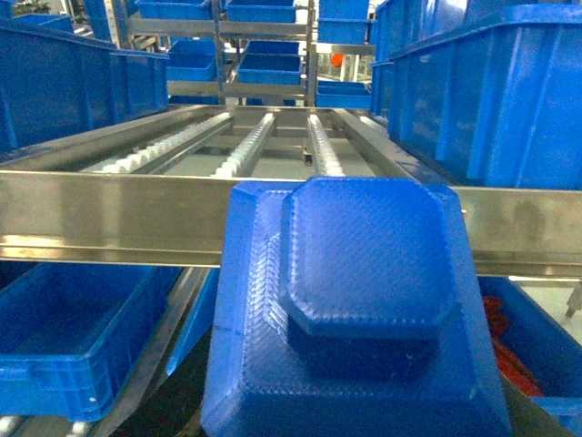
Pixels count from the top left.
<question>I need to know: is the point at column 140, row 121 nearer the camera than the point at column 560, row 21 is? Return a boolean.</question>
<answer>False</answer>
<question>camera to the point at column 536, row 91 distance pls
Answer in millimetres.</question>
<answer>330</answer>
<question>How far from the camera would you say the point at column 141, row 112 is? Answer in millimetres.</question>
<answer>993</answer>
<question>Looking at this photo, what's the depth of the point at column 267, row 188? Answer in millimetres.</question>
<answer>68</answer>
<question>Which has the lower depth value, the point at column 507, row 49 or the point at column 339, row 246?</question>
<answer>point at column 339, row 246</answer>
